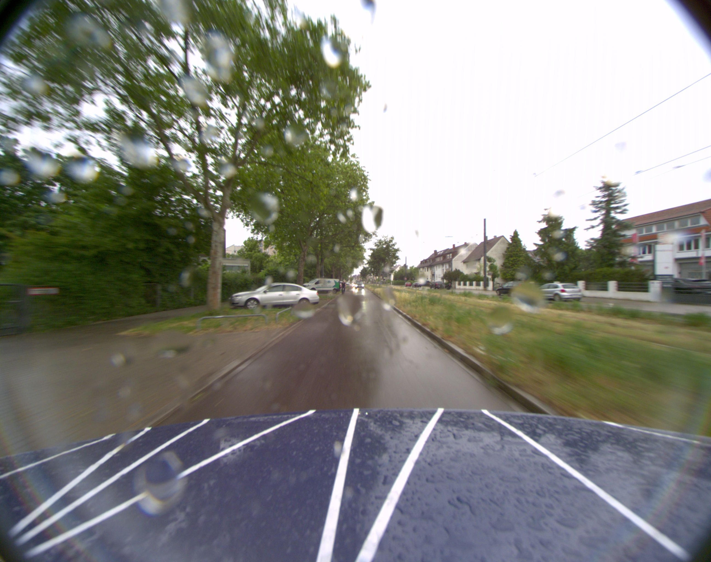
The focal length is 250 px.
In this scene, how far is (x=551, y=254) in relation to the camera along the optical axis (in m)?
26.2

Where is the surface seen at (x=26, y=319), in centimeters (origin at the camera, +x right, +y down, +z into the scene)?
(-896, 95, 677)

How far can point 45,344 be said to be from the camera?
6222 millimetres

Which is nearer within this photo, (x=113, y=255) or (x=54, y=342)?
(x=54, y=342)

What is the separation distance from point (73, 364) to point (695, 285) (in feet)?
92.7

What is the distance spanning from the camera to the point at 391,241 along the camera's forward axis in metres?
25.4

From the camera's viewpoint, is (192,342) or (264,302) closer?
(192,342)

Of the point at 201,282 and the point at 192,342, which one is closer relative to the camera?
the point at 192,342

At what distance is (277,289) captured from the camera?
1445 cm

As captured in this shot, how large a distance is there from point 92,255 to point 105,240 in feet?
10.4

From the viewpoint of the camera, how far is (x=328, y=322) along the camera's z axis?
10426 mm

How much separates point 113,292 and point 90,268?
3.45 ft

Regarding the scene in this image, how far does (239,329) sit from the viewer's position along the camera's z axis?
7914mm

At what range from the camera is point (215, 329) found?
7.92m

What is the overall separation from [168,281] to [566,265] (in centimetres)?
3370

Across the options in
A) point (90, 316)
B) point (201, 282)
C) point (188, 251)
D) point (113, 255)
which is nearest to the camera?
point (90, 316)

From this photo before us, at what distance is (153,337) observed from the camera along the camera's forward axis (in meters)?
6.95

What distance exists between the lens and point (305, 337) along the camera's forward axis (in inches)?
302

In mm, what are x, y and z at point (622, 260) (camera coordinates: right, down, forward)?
(22000, -1904, 20691)

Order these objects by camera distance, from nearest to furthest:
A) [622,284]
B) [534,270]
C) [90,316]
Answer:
1. [90,316]
2. [622,284]
3. [534,270]

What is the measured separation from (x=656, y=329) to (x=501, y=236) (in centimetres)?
4835

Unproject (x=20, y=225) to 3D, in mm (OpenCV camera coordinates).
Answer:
(-21676, -3747, 16069)

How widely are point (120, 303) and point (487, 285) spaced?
4313 cm
